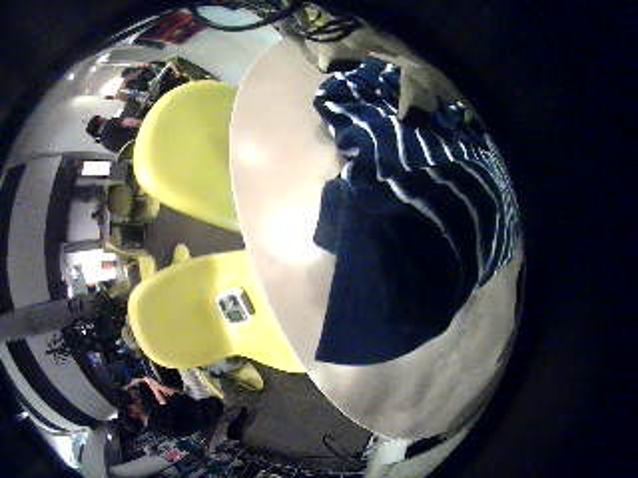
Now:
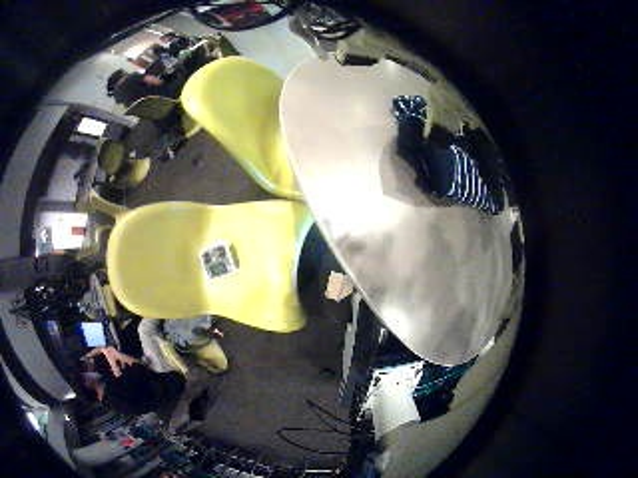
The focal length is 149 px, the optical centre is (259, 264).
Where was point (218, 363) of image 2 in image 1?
[254, 383]
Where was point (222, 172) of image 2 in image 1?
hidden
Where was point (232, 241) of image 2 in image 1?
[243, 288]
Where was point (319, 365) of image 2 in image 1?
hidden
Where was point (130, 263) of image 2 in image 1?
[152, 328]
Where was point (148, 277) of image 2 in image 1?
[171, 336]
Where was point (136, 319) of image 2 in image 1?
hidden
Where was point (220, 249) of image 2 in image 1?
[233, 298]
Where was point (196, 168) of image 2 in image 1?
hidden
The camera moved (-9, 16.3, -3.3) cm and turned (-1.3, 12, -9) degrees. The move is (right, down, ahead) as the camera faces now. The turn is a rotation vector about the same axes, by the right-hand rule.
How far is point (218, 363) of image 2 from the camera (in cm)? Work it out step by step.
Match in image 1: (254, 383)
Lens distortion: too large to triangulate
Depth ≈ 119.6 cm
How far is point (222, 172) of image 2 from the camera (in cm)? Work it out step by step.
Match in image 1: hidden, so can't triangulate
Depth ≈ 117.9 cm
